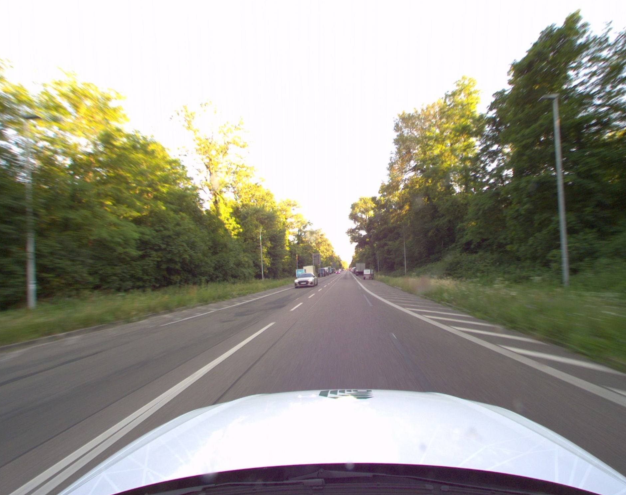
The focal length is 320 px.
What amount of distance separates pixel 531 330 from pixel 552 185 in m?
12.9

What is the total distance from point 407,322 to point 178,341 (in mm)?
5921

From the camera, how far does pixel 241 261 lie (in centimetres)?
4109

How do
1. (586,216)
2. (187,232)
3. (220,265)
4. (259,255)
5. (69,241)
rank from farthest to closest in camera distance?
(259,255) → (220,265) → (187,232) → (69,241) → (586,216)

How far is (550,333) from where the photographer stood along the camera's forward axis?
20.4 ft

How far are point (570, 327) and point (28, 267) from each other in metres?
20.1

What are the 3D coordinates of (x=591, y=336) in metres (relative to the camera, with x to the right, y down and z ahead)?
(4.75, 1.50, 5.00)

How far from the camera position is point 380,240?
71178 mm

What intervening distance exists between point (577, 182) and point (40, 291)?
89.3ft

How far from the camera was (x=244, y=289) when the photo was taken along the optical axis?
29251mm

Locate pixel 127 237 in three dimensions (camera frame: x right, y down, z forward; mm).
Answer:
(-10649, -514, 19824)

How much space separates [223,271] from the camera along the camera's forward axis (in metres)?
36.9

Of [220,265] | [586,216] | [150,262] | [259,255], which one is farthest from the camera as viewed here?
[259,255]

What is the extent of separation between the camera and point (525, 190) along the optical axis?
17.3 m

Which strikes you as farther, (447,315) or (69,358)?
(447,315)

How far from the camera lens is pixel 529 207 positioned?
1695 cm

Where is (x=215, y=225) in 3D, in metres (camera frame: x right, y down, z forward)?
(-10.16, -2.23, 35.34)

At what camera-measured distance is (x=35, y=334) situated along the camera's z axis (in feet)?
31.2

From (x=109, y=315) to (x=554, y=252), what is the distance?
65.7ft

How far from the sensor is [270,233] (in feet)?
198

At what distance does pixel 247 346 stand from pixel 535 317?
6.20 metres

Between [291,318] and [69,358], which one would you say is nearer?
[69,358]

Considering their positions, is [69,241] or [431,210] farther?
[431,210]
